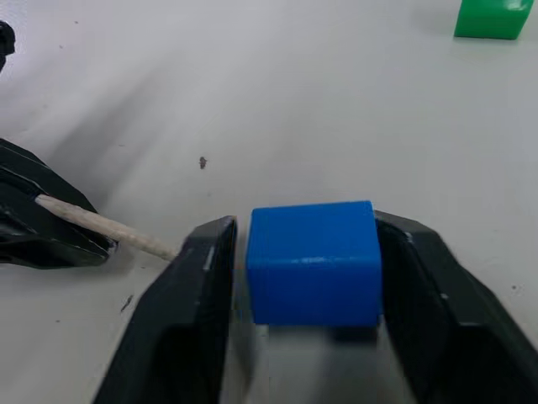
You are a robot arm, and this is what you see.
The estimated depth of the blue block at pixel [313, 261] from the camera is 8 cm.
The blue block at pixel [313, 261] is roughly 3 cm across.
